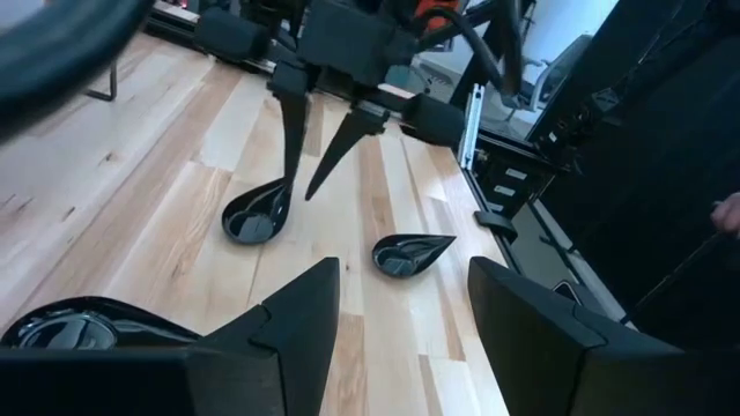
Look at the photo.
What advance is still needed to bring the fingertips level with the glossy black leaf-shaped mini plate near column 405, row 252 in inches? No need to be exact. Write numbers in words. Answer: Nine inches
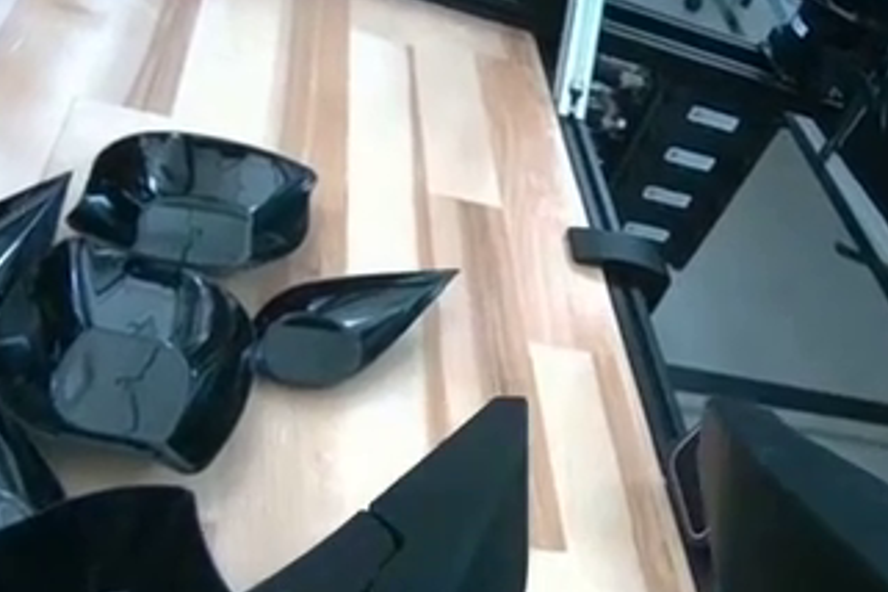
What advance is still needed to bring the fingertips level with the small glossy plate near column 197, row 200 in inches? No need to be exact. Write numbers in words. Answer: Eleven inches
